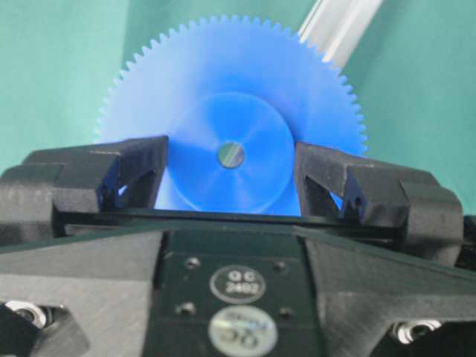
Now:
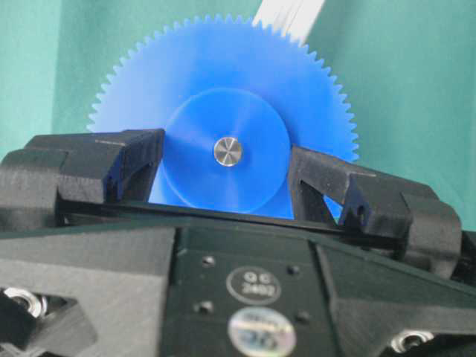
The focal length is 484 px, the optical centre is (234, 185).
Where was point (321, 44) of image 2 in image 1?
[364, 67]
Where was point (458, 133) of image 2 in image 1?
[465, 162]
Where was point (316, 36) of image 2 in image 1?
[361, 58]
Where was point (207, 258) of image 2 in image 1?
moved
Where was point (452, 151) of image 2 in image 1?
[457, 176]
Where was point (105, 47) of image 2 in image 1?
hidden
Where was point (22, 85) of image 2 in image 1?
[83, 66]
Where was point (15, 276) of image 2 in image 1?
on the gripper
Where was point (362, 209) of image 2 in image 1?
on the gripper
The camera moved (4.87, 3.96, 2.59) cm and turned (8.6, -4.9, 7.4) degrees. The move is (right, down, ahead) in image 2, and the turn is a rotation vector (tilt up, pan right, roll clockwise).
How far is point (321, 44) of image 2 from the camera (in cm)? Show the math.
Same point in image 1: (364, 67)
Lens distortion: small
Corrected for the turn = (364, 67) rotated by (-8.6, 4.9, -7.4) degrees = (393, 121)
Shift in y = 121 - 44 = 77 px
Pixels from centre = 121 - 185 = -64 px
Depth = (focal length × move down - pixels from centre × move ahead) / shift = (484 × 3.96 - (-64) × 2.59) / 77 = (1916.64 - (-165.76)) / 77 = 2082.4 / 77 = 27.0 cm
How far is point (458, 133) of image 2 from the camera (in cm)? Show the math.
Same point in image 1: (465, 162)
Lens distortion: small
Corrected for the turn = (465, 162) rotated by (-8.6, 4.9, -7.4) degrees = (517, 202)
Shift in y = 202 - 133 = 69 px
Pixels from centre = 202 - 185 = 17 px
Depth = (focal length × move down - pixels from centre × move ahead) / shift = (484 × 3.96 - 17 × 2.59) / 69 = (1916.64 - 44.03) / 69 = 1872.61 / 69 = 27.1 cm
